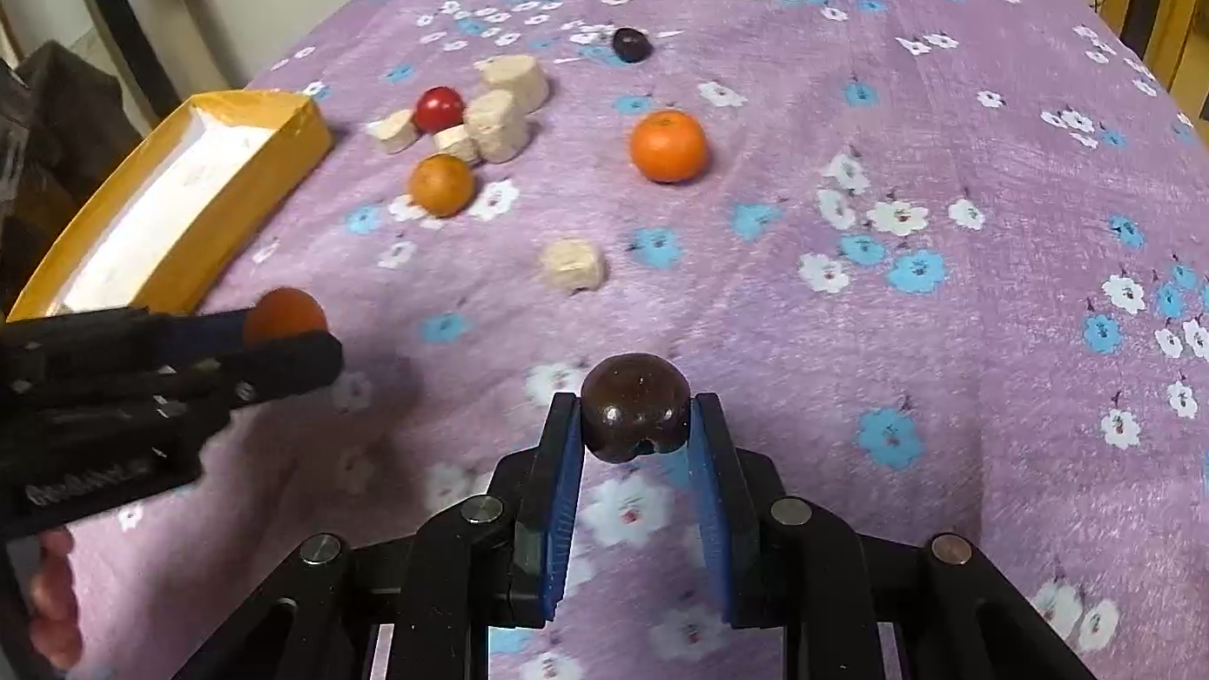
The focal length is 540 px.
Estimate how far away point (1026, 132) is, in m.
0.240
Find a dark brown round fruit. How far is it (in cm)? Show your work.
Position in the image: (635, 406)
Edge pixels: (581, 411), (689, 401)
Apparent size = sqrt((689 - 581)^2 + (411 - 401)^2) = 108 px
Physical size: about 2.4 cm
Distance = focal length * physical size / apparent size = 540 * 2.4 / 108 = 12.0 cm
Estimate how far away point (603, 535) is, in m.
0.147
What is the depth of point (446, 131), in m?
0.264
